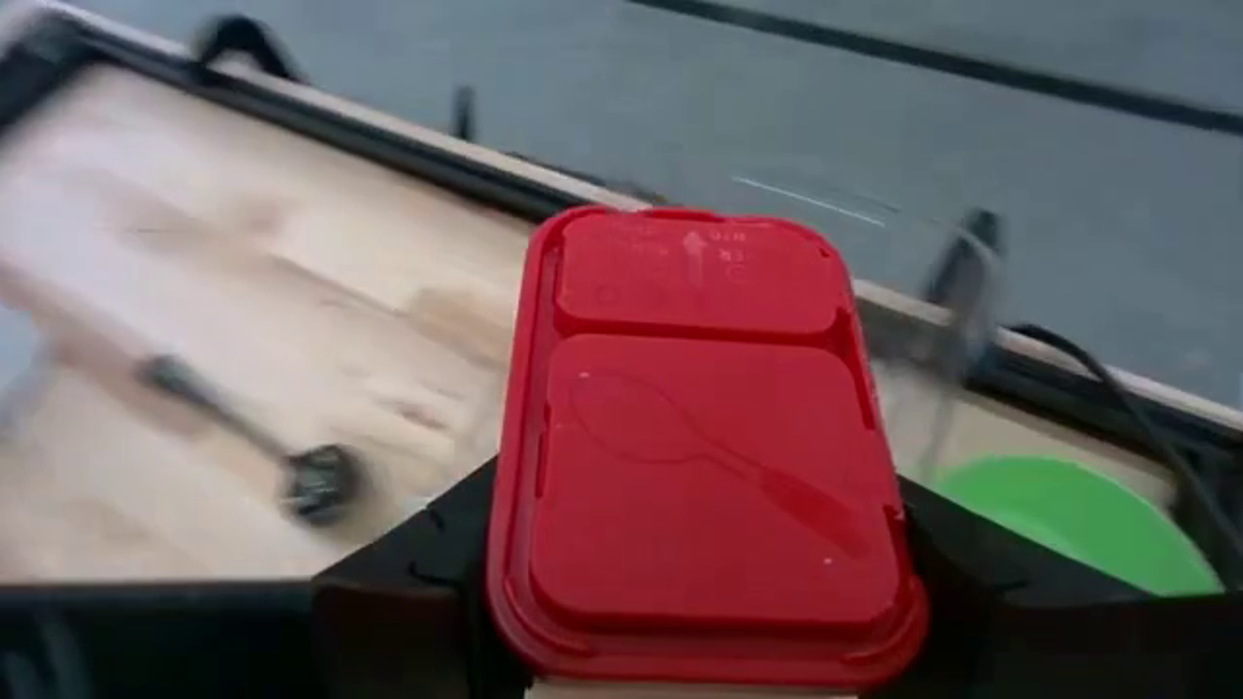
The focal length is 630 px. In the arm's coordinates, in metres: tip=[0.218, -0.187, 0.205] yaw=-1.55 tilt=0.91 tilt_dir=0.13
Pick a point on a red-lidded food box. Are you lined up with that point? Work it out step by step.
Red-lidded food box: pixel (704, 441)
Spot straight below the gripper: (684, 460)
Error right in the picture ≈ 0.003 m
Error up in the picture ≈ -0.012 m, after correcting for the viewing angle (in raw pixels, the point is above the landing spot)
Picture right, in the arm's axes = (cos(yaw), sin(yaw)) = (cos(-1.55), sin(-1.55)) = (0.021, -1.000)
Picture up, in the arm's axes = (-sin(yaw), cos(yaw)) = (1.000, 0.021)
Move = error right · picture right + error up · picture up = 0.003 · (0.021, -1.000) + (-0.012) · (1.000, 0.021) = (-0.012, -0.003) m
Goal = tip + move = (0.218, -0.187) + (-0.012, -0.003) = (0.206, -0.190) m
Length of the move = √((-0.012)² + (-0.003)²) = 0.012 m
Lined up (within 0.02 m)? 0.012 < 0.02, so yes
